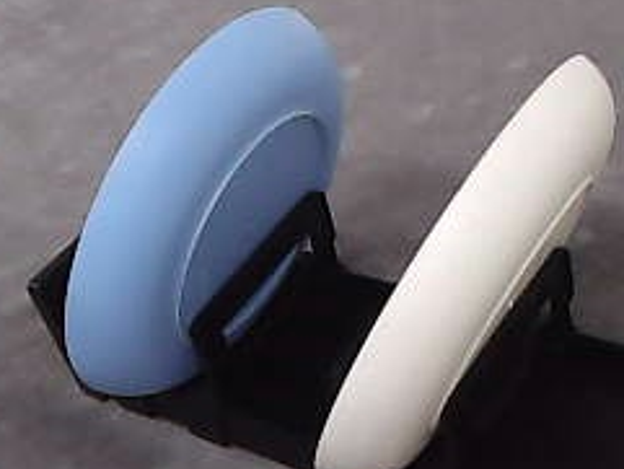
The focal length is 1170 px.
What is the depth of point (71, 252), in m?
0.592
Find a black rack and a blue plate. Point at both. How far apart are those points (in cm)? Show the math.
Black rack: at (576, 439), depth ≈ 51.9 cm
Blue plate: at (236, 136), depth ≈ 49.1 cm
Gap across the image ≈ 19.9 cm
Depth gap = 51.9 − 49.1 = 2.8 cm
Total distance = √(gap across the image² + depth gap²) = √(19.9² + 2.8²) = 20.1 cm
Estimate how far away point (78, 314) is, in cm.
48.5
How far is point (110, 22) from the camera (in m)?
0.950
